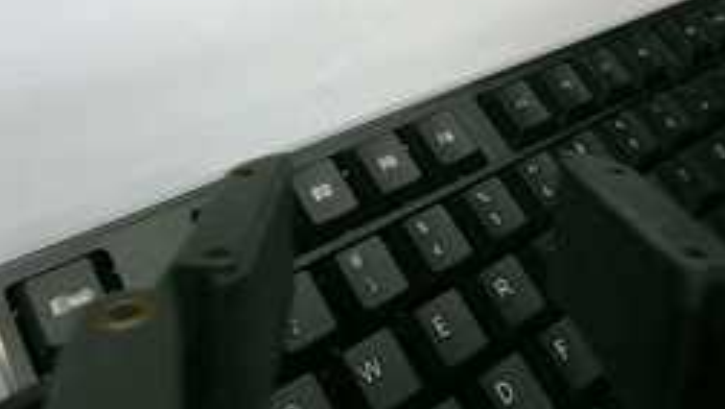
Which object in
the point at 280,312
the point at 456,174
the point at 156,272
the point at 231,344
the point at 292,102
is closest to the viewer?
the point at 231,344

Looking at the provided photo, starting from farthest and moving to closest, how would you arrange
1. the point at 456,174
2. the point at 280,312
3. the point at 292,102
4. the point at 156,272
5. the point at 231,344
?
the point at 292,102, the point at 456,174, the point at 156,272, the point at 280,312, the point at 231,344

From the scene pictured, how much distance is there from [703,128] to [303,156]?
0.427 feet

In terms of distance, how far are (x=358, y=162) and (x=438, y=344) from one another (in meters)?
0.047

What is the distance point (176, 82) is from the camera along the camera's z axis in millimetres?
176

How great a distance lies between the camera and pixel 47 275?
12.3 centimetres

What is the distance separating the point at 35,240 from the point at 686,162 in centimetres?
17.7

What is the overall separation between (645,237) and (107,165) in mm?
130

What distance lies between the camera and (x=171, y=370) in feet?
0.194

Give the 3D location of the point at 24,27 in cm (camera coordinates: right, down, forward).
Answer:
(-9.4, -4.9, 17.2)

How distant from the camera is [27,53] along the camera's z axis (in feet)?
0.552

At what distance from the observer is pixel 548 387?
142mm

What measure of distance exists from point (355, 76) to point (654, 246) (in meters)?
0.132

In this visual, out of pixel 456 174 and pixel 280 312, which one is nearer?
pixel 280 312

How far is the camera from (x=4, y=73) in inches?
6.46

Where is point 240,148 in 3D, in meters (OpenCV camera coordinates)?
(-0.033, -0.016, 0.171)

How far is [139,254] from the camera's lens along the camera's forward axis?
132mm

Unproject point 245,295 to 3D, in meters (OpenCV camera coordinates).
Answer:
(-0.013, 0.010, 0.073)

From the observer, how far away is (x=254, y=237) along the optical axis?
0.079m

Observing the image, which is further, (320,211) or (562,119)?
(562,119)

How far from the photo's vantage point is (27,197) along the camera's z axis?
15.0cm

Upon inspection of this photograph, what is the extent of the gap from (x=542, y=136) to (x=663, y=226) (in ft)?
0.334
